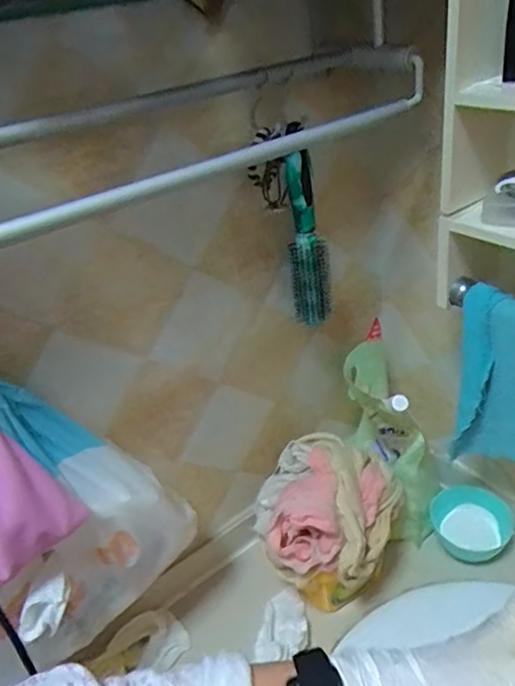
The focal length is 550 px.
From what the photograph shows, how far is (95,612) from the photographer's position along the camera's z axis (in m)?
0.537

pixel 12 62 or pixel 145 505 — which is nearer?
pixel 12 62

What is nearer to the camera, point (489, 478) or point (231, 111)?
point (231, 111)

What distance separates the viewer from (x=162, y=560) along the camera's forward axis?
563 mm

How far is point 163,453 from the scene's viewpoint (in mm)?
652

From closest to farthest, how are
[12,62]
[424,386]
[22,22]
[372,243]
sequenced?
[22,22], [12,62], [372,243], [424,386]

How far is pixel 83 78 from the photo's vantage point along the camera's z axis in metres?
0.427

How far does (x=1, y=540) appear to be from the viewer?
0.406m

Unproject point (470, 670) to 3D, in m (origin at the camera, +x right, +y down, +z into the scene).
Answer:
(0.136, 0.208, 0.354)

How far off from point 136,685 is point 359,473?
1.127ft

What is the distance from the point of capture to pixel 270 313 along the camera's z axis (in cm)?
63.6

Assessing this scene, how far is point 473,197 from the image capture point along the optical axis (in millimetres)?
502

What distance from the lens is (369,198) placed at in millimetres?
664

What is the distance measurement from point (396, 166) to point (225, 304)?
26.5 cm

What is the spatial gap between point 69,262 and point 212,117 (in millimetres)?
180

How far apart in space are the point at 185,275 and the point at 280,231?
4.75 inches

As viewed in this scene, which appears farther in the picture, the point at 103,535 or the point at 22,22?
the point at 103,535

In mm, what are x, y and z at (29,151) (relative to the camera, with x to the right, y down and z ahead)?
(-166, -140, 409)

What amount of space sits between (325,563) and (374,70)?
0.524m

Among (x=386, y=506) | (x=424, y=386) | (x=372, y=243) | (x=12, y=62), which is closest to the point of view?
(x=12, y=62)

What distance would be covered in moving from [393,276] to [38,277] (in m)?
0.443

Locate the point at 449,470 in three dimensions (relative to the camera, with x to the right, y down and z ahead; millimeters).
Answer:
(270, 179, 774)

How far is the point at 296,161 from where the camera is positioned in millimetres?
526
